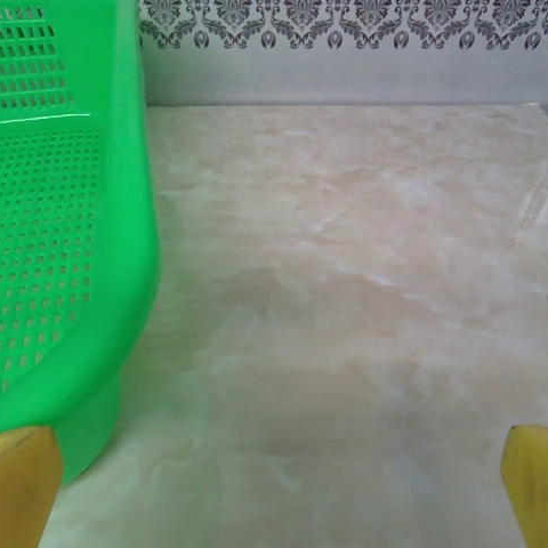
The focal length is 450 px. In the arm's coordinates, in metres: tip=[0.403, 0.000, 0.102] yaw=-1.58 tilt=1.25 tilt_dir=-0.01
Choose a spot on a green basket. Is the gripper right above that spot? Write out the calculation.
Green basket: at (87, 285)
Going straight down, the gripper lands: below the picture
Gap right in the picture ≈ -0.105 m
Gap up in the picture ≈ 0.128 m
Picture right, in the arm's axes = (cos(yaw), sin(yaw)) = (cos(-1.58), sin(-1.58)) = (-0.009, -1.000)
Picture up, in the arm's axes = (-sin(yaw), cos(yaw)) = (1.000, -0.009)
Move = gap right × picture right + gap up × picture up = -0.105 × (-0.009, -1.000) + 0.128 × (1.000, -0.009) = (0.129, 0.104) m
Target = tip + move = (0.403, 0.000) + (0.129, 0.104) = (0.532, 0.104) m
Distance to move = √(0.129² + 0.104²) = 0.166 m
Lined up (within 0.02 m)? 0.166 ≥ 0.02, so no
